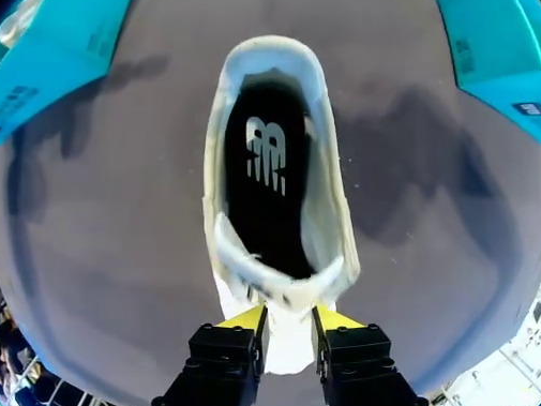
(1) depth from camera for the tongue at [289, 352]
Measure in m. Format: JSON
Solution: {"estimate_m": 0.173}
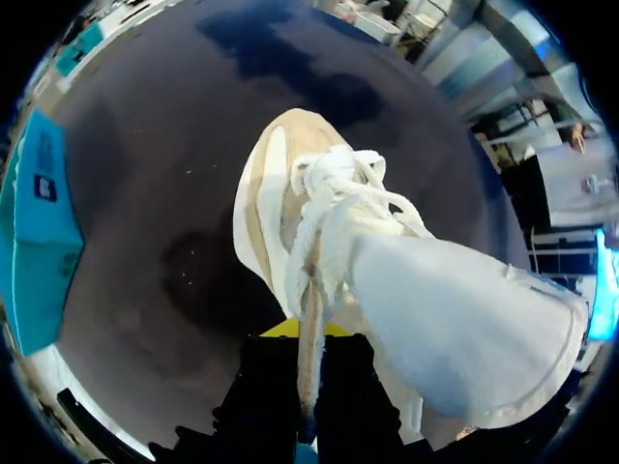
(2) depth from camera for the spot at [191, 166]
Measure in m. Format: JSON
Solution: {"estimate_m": 0.195}
